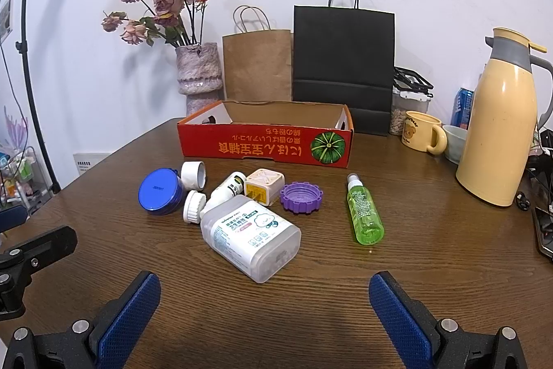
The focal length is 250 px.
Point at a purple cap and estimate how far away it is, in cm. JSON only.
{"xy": [304, 196], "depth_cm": 31.5}
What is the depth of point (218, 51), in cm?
66.7
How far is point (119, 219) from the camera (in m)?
0.314
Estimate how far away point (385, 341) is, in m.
0.163
